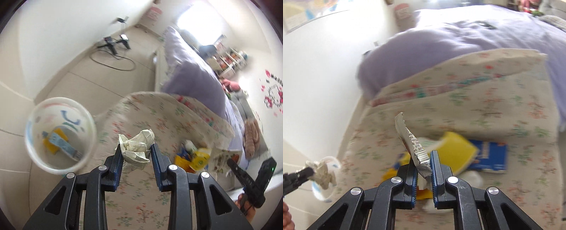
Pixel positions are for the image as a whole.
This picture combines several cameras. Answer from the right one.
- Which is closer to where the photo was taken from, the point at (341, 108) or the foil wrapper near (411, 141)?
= foil wrapper near (411, 141)
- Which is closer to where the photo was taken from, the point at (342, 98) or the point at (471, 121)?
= point at (471, 121)
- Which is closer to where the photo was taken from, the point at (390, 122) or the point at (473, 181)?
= point at (473, 181)
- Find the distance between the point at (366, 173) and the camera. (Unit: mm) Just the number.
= 239
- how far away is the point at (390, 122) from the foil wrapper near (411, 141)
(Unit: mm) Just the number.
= 181
